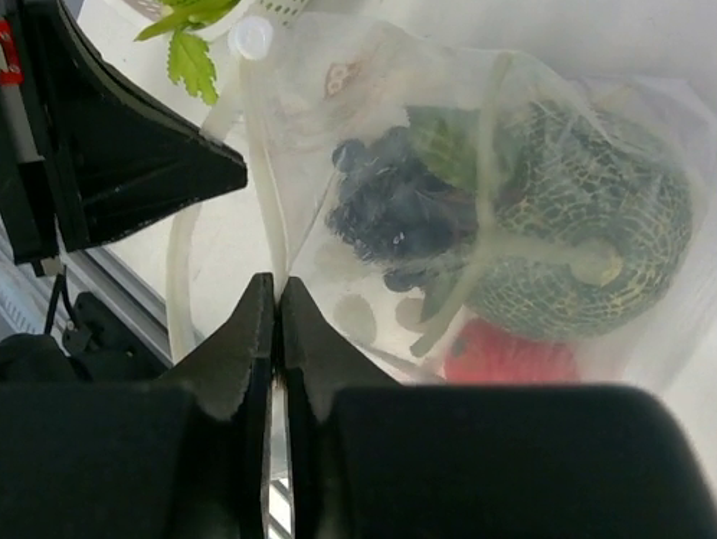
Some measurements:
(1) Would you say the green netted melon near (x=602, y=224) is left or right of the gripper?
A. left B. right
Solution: B. right
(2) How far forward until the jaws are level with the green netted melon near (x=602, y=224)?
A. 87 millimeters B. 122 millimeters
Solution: B. 122 millimeters
